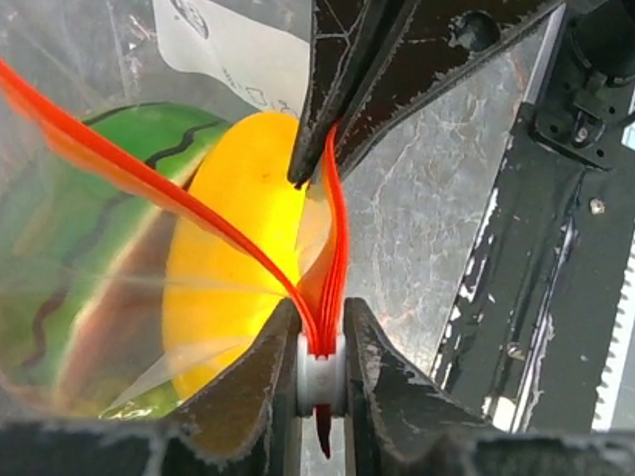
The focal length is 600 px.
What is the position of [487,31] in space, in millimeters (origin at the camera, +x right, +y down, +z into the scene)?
(28, -34, 98)

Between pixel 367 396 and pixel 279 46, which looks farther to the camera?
pixel 279 46

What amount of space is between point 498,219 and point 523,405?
124mm

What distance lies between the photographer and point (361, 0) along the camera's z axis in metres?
0.111

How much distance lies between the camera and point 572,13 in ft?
1.512

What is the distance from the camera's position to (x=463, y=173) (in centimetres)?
41.5

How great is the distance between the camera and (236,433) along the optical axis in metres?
0.071

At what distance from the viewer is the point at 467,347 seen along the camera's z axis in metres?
0.383

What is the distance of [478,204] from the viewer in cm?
41.1

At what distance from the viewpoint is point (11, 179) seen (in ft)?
1.052

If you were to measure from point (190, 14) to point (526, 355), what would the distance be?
29.8 centimetres

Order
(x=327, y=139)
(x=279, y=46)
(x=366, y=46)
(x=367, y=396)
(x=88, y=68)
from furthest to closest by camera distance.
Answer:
(x=279, y=46) > (x=88, y=68) > (x=327, y=139) > (x=366, y=46) > (x=367, y=396)

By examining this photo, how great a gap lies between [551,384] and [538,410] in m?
0.019

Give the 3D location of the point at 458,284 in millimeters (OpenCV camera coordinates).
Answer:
(92, 30, 393)

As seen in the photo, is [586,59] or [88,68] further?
[586,59]

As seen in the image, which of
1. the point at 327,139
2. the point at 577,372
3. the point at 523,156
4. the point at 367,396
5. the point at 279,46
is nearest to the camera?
the point at 367,396

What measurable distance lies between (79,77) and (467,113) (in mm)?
258

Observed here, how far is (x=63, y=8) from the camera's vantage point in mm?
339

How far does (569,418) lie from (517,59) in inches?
10.28

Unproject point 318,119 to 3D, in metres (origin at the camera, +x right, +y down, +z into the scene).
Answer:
(0.000, -0.028, 0.142)

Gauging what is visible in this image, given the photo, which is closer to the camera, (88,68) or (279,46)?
(88,68)

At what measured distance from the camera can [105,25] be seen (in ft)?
1.125

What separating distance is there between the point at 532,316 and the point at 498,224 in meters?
0.066
